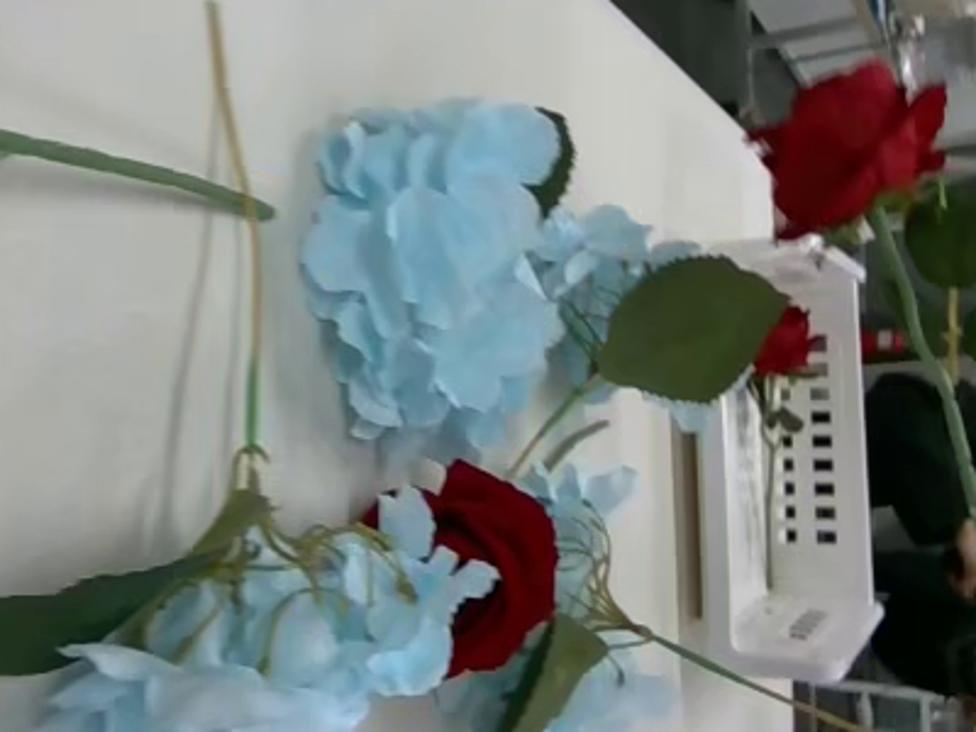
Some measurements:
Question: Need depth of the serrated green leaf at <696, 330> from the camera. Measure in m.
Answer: 0.538 m.

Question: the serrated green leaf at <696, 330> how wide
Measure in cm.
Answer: 8.0 cm.

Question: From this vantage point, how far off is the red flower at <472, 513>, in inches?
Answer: 16.1 in.

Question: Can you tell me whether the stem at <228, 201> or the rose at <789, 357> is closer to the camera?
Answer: The stem.

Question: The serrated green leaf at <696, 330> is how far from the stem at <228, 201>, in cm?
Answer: 28.4 cm.

